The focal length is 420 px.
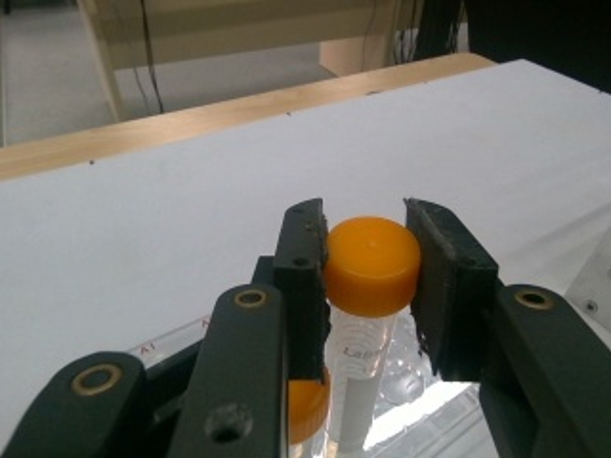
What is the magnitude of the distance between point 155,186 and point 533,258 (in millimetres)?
302

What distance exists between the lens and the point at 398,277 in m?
0.089

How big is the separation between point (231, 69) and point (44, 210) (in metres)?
2.148

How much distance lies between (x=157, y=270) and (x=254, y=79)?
82.18 inches

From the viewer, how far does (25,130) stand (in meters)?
1.822

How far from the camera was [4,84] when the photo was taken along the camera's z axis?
217.1 cm

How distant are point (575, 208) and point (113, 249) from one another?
14.44 inches

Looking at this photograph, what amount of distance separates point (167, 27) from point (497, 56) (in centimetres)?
111.6

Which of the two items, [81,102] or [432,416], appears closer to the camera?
[432,416]

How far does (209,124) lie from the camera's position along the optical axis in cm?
47.0

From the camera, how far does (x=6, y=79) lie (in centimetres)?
222.5

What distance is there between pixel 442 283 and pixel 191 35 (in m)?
1.589

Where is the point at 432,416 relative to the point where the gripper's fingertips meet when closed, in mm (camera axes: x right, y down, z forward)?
(50, 93, 96)

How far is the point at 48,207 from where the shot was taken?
0.327 metres

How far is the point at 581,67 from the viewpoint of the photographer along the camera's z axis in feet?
3.596

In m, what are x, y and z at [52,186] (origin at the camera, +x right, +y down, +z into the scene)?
(-0.207, -0.035, 0.346)

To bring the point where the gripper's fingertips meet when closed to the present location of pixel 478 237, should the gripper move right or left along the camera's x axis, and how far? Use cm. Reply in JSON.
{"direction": "right", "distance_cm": 11.7}

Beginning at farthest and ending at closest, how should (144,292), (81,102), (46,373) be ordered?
(81,102), (144,292), (46,373)

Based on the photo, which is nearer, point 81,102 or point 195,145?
point 195,145

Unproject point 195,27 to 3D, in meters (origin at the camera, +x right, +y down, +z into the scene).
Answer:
(-0.378, -0.696, 1.443)

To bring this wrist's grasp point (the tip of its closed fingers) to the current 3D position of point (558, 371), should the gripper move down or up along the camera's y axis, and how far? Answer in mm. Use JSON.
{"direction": "down", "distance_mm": 17}

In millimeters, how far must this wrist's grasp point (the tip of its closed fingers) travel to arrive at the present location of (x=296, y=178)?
257

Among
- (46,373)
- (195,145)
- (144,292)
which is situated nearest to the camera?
(46,373)

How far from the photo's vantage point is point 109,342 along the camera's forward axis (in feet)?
0.787

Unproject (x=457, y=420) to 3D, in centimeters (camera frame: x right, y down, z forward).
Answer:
(7.7, 9.8, 20.6)

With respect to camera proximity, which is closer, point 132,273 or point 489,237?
point 132,273

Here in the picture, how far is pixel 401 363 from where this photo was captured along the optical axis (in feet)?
0.749
